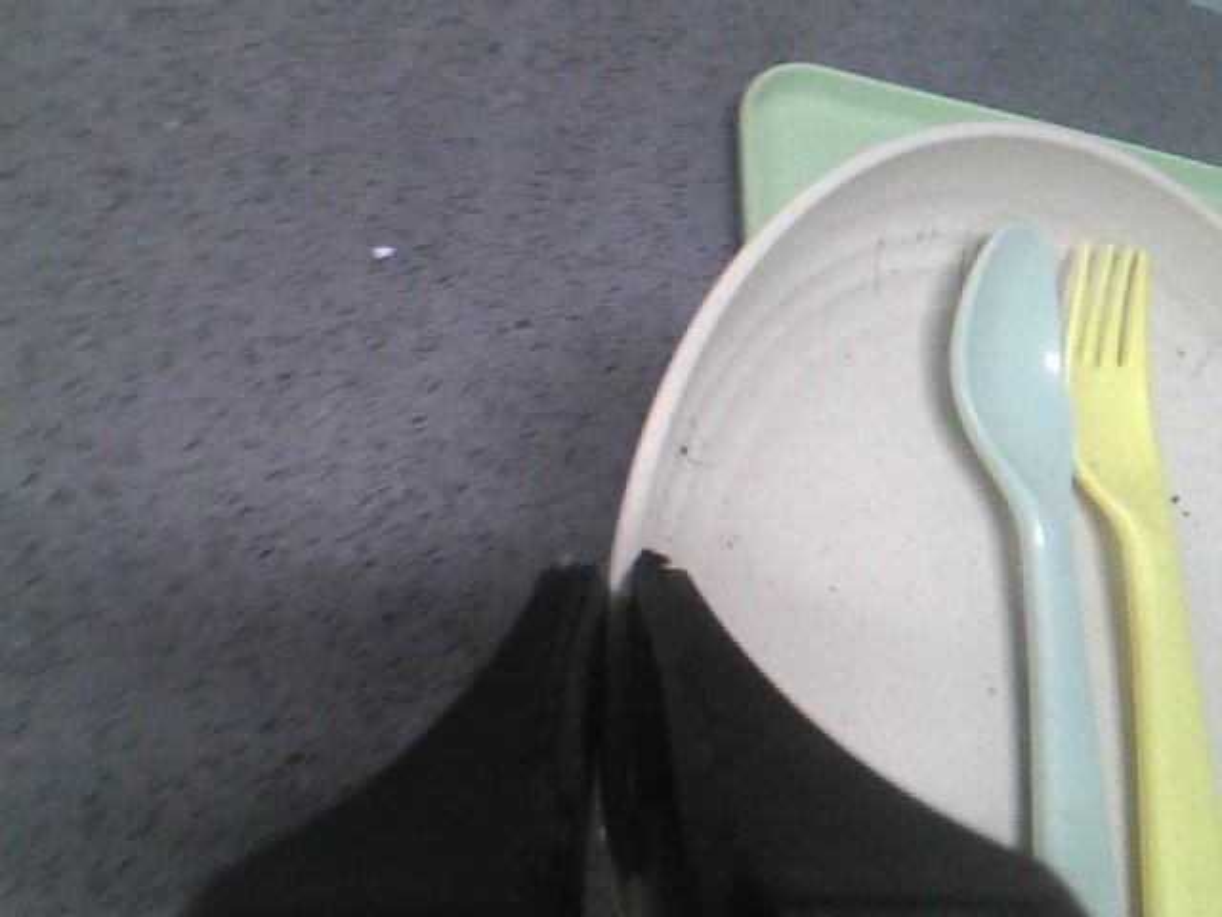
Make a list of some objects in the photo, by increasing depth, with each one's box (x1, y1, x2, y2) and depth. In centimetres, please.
1. yellow fork: [1065, 245, 1222, 917]; 18.3 cm
2. light blue spoon: [951, 224, 1123, 917]; 19.6 cm
3. green cutting board: [739, 63, 1222, 239]; 37.3 cm

